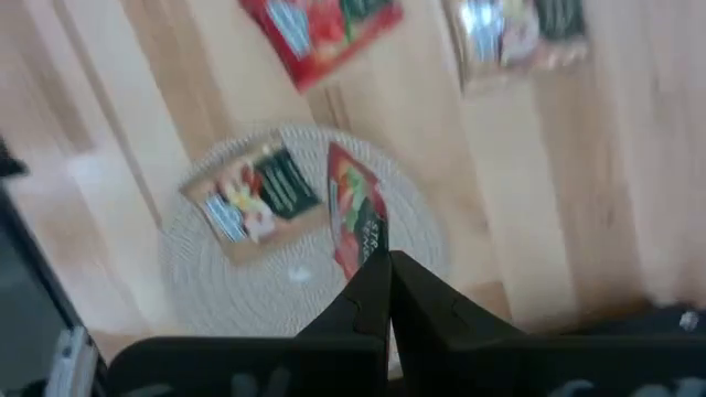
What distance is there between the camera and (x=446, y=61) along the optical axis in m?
0.211

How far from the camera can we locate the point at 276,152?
0.225m

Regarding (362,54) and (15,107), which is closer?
(362,54)

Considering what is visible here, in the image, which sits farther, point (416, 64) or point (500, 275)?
point (500, 275)

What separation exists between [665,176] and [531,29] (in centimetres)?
12.5

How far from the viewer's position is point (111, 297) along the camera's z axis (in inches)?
10.74

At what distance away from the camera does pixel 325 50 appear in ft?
0.698

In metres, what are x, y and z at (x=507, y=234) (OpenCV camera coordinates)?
(0.101, 0.022, 0.235)

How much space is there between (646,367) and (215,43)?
9.62 inches

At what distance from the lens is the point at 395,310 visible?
88 millimetres

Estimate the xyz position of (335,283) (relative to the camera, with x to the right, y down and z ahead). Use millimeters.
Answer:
(-13, 56, 245)

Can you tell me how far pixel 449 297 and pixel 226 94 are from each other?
203mm

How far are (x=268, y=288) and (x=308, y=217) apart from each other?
2.37 inches

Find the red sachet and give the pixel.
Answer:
(355, 225)

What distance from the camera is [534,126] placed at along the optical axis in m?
0.217

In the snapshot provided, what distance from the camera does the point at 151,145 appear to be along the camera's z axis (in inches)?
9.41

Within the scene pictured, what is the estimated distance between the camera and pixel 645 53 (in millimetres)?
202
